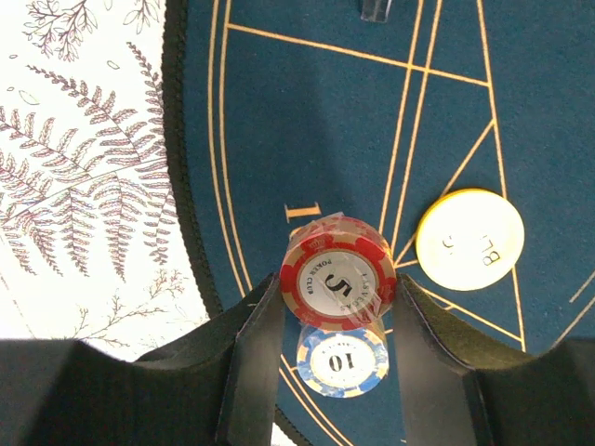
Looking at the picture, what's the actual width of the yellow-orange disc at (469,240)? Answer: 5.2 centimetres
